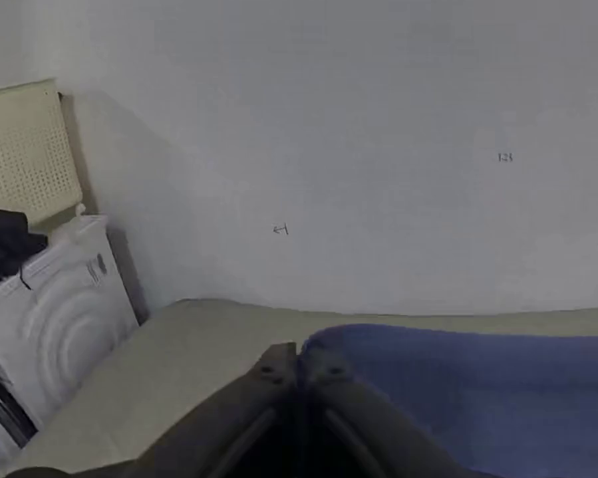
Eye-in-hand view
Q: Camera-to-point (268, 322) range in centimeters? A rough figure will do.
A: 114 cm
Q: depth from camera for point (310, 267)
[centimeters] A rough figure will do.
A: 115 cm
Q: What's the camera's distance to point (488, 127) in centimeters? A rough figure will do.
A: 84 cm
